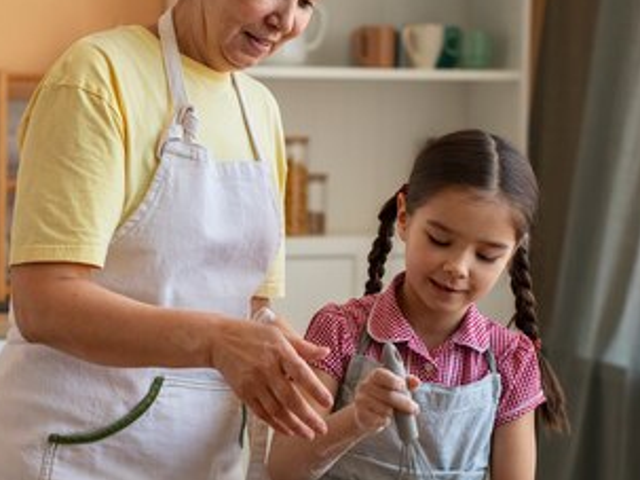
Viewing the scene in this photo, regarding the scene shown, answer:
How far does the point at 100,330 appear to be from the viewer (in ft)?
7.18

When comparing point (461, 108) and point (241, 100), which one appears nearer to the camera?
point (241, 100)

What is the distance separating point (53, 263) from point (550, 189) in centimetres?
261

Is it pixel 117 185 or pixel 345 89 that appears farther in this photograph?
pixel 345 89

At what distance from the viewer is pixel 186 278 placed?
8.01 feet

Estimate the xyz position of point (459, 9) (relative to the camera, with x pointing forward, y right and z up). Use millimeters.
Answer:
(4923, 394, 652)

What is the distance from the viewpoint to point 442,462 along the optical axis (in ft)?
8.17

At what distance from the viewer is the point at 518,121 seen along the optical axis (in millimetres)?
4662

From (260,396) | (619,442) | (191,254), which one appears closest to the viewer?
(260,396)

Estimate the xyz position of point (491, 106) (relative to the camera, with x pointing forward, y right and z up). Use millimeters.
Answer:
(4829, 475, 370)

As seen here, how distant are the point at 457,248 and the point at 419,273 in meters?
0.07

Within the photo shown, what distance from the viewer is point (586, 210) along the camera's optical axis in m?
4.39

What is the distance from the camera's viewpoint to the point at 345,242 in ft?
14.9

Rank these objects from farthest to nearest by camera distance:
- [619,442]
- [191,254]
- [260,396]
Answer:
[619,442]
[191,254]
[260,396]

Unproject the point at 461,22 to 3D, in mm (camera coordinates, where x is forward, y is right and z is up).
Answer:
(4926, 400, 617)

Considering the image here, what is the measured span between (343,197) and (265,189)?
2.30 metres

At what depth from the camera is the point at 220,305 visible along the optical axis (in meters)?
2.49

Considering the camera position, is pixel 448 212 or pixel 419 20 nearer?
pixel 448 212

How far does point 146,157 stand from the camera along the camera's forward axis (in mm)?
2386

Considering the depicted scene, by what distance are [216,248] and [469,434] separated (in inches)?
18.1

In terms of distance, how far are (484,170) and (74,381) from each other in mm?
660

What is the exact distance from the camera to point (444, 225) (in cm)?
248

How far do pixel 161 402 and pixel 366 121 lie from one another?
2513mm
